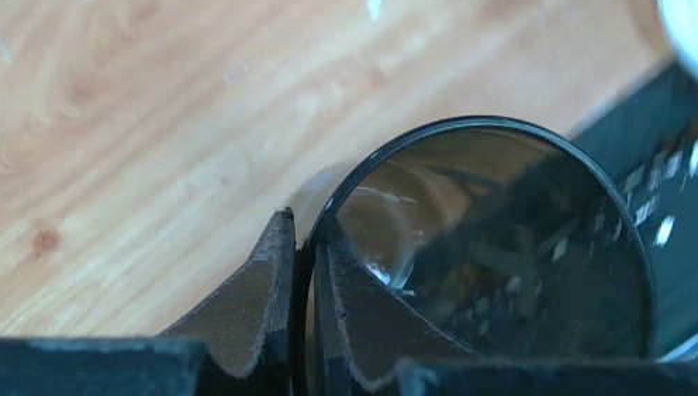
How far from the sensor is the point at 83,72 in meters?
0.30

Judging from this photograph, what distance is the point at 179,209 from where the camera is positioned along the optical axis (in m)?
0.29

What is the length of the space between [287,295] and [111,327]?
0.770 feet

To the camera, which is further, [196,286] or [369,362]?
[196,286]

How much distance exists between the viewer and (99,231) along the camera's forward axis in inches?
11.81

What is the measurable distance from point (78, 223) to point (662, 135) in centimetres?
27.6

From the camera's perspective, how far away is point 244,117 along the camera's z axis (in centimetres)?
28.8

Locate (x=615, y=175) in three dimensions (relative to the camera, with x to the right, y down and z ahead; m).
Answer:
(0.116, -0.010, 0.272)

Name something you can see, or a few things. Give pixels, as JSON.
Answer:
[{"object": "black takeout coffee cup", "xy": [521, 234]}]

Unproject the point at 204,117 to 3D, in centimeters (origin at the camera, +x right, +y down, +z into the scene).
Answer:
(-7.0, -3.9, 29.0)

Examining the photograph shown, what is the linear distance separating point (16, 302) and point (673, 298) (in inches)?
12.27

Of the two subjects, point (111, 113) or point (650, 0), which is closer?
point (650, 0)

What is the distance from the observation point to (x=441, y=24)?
27.4cm

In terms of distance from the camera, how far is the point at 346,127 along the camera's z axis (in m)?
0.28

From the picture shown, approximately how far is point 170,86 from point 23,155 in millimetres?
88

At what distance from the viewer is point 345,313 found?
89 millimetres

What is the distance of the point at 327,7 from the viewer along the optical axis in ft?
0.92

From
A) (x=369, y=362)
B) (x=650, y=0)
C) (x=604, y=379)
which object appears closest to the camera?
(x=604, y=379)
